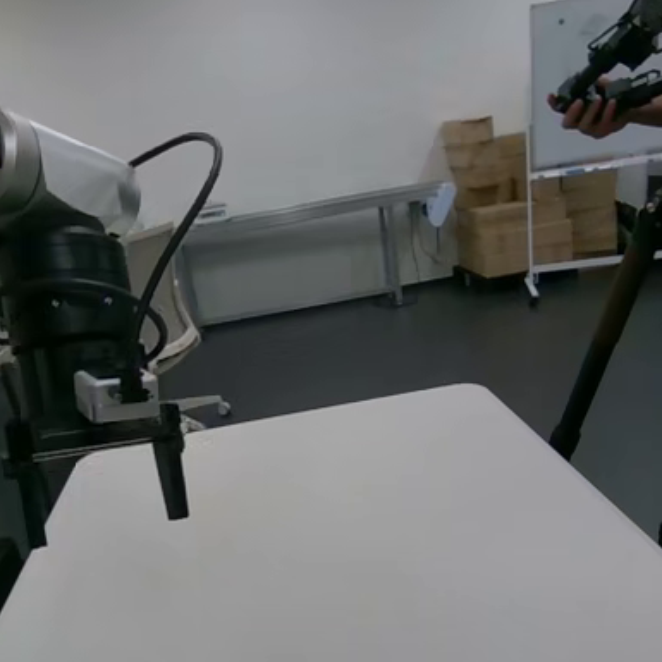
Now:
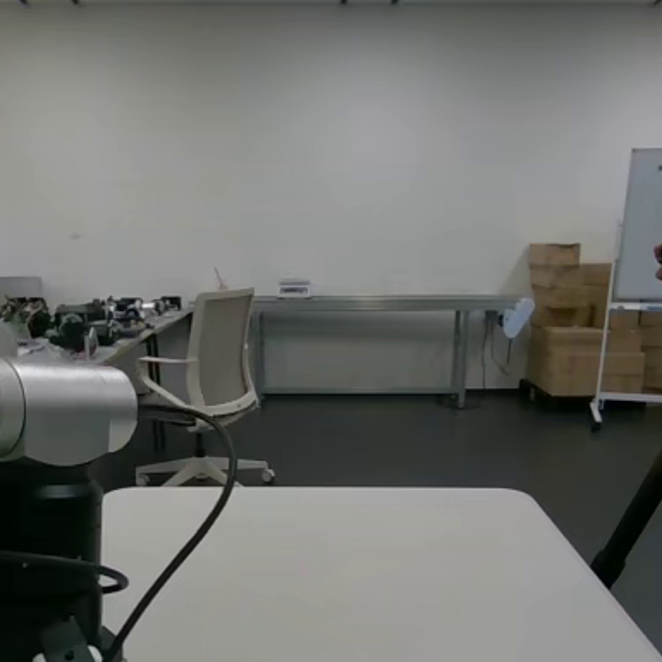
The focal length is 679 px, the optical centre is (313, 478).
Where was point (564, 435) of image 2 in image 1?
[505, 316]
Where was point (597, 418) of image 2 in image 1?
[534, 293]
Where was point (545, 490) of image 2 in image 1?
[495, 374]
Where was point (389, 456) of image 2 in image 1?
[339, 367]
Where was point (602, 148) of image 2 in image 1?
[499, 9]
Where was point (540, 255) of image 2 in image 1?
[454, 134]
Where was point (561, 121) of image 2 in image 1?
out of view
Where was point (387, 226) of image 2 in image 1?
[294, 129]
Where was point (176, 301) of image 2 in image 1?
hidden
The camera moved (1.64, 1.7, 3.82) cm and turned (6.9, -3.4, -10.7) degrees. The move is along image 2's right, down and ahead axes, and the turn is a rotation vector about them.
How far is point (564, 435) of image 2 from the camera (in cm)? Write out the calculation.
Match in image 1: (505, 316)
Lens distortion: small
With the camera's turn undone = (505, 316) rotated by (-6.9, 3.4, 10.7) degrees = (565, 440)
Disparity in y = 440 - 435 = 5 px, too small to triangulate
Estimated depth ≈ 436.2 cm
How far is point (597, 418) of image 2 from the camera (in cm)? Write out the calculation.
Match in image 1: (534, 293)
Lens distortion: small
With the camera's turn undone = (534, 293) rotated by (-6.9, 3.4, 10.7) degrees = (597, 422)
Disparity in y = 422 - 418 = 4 px, too small to triangulate
Estimated depth ≈ 462.1 cm
